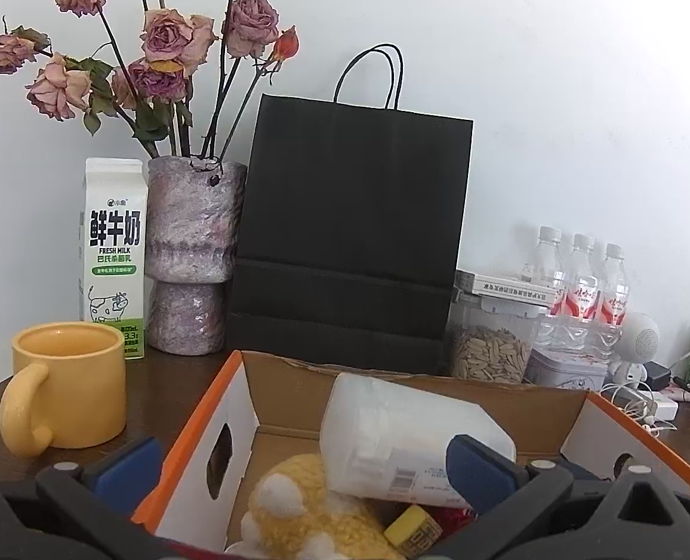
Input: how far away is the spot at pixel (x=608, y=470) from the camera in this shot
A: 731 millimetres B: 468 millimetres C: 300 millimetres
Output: C
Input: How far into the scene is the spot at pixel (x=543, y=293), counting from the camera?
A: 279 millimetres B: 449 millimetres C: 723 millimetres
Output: B
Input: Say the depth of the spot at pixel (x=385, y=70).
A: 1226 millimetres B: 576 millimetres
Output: B
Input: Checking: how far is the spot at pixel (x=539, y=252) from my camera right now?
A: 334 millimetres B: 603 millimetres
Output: B
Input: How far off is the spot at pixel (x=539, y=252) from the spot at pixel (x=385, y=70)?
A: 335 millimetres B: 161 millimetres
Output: A
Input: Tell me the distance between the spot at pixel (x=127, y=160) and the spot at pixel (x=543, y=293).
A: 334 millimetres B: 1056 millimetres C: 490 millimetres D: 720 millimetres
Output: C
